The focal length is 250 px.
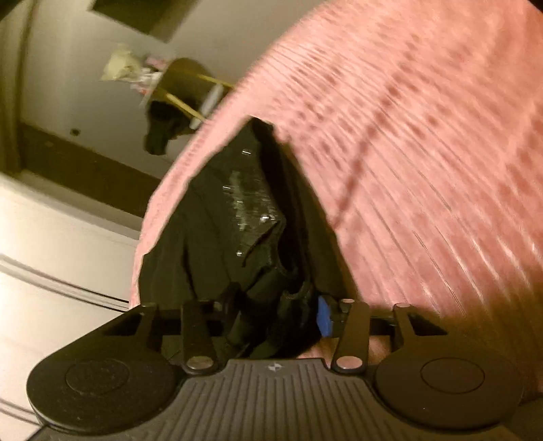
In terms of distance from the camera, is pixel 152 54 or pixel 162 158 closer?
pixel 152 54

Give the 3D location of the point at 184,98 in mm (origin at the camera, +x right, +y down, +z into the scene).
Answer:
(-721, -1038, 1737)

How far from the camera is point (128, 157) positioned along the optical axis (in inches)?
93.19

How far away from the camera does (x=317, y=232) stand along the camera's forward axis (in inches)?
6.57

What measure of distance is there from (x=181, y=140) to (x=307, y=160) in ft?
6.064

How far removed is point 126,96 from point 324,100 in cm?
222.3

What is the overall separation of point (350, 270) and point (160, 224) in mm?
538

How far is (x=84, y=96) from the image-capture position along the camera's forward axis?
1.587m

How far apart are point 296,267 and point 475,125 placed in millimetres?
148

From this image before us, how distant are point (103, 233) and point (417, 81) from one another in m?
1.728

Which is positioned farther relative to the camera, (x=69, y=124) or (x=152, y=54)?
(x=69, y=124)

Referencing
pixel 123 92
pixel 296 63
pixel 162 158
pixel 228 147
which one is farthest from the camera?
pixel 162 158

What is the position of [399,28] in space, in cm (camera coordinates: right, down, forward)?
(12.9, -21.0, 18.0)

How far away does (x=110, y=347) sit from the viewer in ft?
0.180

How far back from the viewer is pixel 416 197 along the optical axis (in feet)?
0.467

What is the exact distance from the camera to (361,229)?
0.169 metres

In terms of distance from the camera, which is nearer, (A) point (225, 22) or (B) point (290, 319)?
(B) point (290, 319)

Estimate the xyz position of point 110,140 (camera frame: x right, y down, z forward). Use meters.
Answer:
(-1.712, -0.919, 2.121)

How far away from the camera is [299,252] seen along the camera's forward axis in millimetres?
149

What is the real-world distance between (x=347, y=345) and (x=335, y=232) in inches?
4.91

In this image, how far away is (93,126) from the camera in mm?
1915

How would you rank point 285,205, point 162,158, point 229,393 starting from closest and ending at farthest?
point 229,393 < point 285,205 < point 162,158

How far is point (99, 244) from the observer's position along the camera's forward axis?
4.358ft
